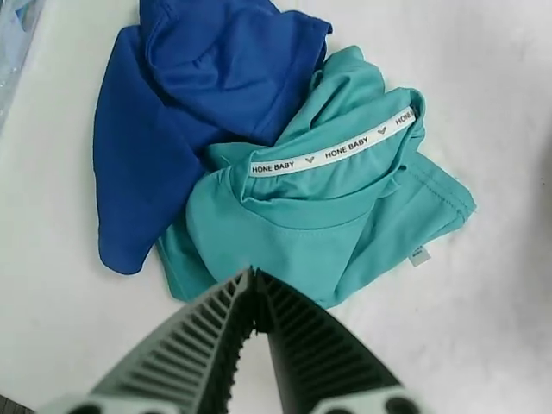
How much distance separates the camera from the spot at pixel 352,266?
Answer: 0.276 meters
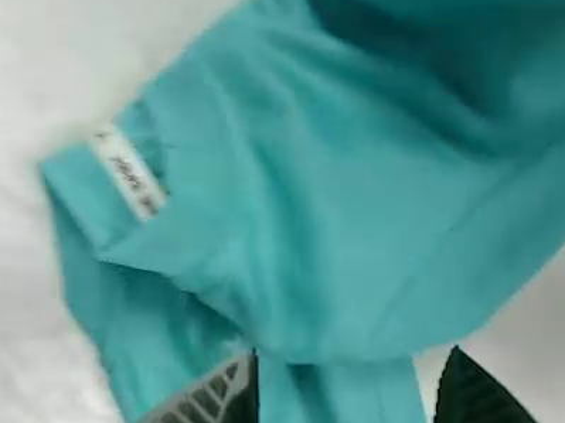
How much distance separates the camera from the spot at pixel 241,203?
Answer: 0.222 meters
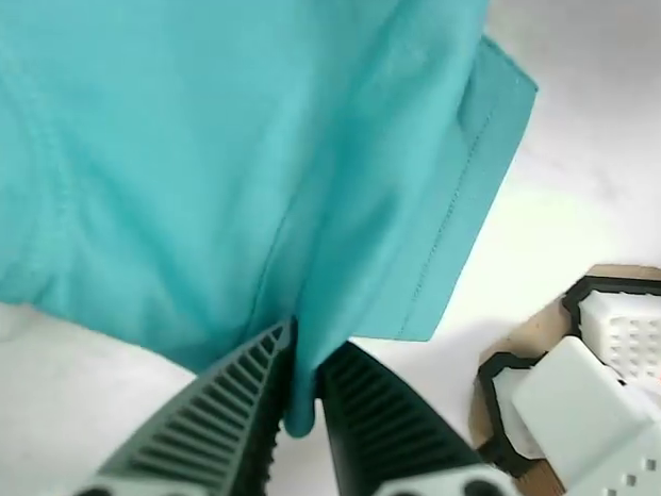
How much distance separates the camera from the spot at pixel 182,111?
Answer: 0.146 meters
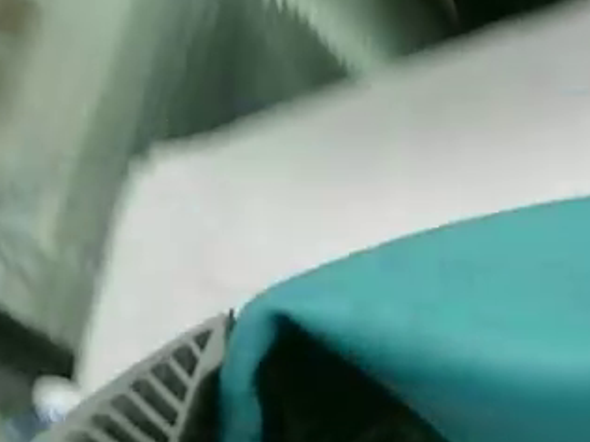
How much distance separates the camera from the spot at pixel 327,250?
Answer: 0.512 meters
